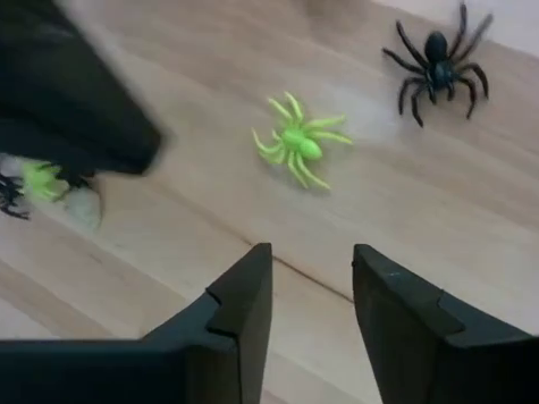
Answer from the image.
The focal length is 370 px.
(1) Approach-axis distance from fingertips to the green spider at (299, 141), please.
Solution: 0.030 metres
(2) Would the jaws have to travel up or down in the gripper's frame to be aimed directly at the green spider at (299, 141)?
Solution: up
